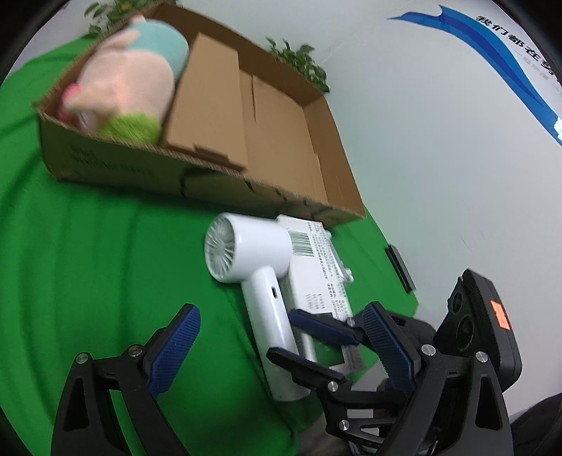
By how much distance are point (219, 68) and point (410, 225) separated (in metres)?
0.73

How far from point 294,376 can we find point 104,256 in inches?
6.10

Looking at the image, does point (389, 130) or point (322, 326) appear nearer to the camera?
point (322, 326)

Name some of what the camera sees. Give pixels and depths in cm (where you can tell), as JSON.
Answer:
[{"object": "corrugated cardboard tray", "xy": [196, 175], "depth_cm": 16.0}, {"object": "fuzzy plush toy", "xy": [130, 84]}]

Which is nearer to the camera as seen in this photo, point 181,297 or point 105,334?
point 105,334

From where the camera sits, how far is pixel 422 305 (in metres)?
0.61

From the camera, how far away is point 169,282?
0.15 metres

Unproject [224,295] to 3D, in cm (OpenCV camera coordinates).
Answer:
(-4.8, 4.5, 17.5)

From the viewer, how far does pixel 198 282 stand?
0.539 feet

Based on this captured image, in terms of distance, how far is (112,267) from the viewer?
116 millimetres

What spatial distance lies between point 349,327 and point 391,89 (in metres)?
1.01

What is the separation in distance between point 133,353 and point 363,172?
0.90 m

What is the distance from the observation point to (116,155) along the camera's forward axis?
10.6 cm

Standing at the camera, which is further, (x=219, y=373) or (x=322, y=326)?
(x=322, y=326)

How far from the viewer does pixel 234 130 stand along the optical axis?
0.18 meters

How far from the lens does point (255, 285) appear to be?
0.16m

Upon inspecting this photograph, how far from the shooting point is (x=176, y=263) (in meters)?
0.16

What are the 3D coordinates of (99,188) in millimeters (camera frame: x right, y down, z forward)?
(-155, -47, 131)
